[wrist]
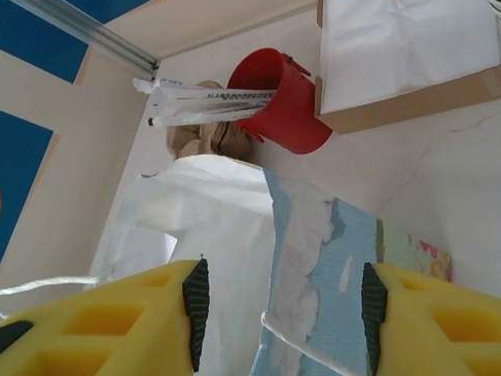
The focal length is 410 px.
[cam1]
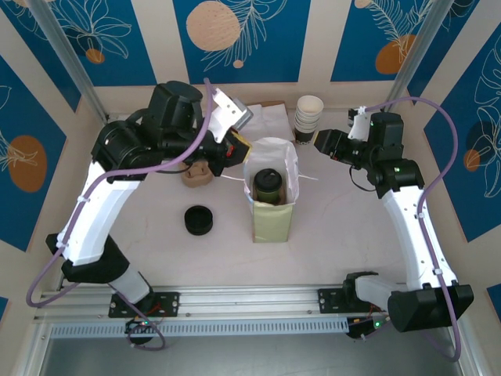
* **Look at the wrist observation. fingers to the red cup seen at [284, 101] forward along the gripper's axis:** 0.35m
